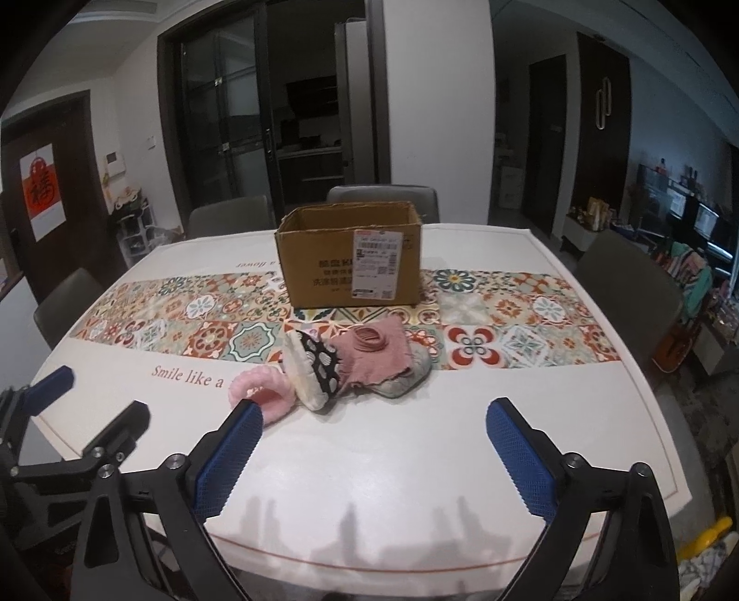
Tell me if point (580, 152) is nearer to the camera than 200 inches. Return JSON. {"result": true}
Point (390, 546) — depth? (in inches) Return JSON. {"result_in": 8}
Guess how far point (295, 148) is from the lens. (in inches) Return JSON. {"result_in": 127}
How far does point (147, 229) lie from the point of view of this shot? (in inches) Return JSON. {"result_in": 61}
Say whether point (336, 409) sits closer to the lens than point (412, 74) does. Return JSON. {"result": true}
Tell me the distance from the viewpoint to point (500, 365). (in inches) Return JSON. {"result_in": 15}
